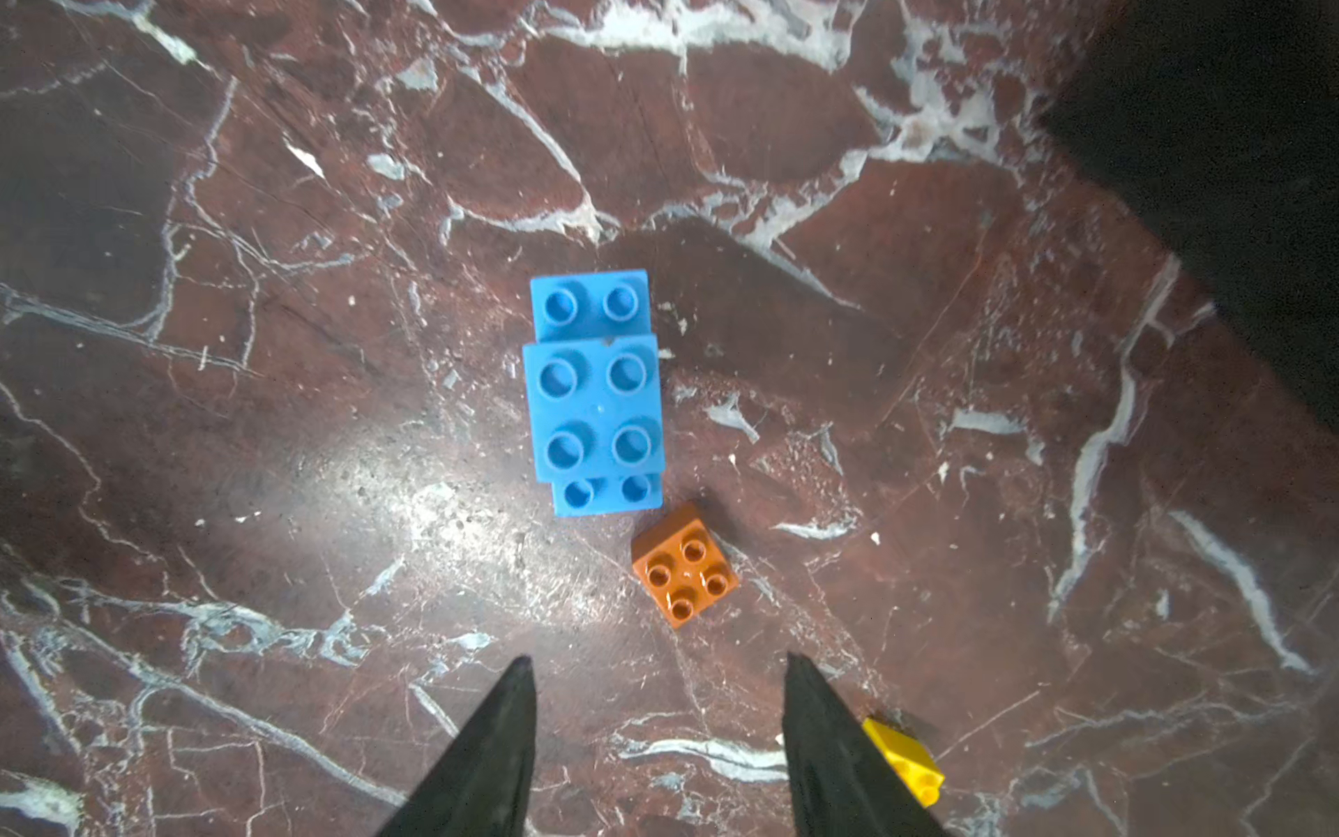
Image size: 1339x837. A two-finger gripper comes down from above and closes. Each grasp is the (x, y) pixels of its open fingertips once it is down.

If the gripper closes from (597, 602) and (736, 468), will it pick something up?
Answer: Yes

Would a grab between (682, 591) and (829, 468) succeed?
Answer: No

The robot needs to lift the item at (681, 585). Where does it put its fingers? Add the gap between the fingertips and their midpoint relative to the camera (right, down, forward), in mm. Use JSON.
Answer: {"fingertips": [[627, 594], [736, 520]], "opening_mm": 54, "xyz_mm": [10, 57, 198]}

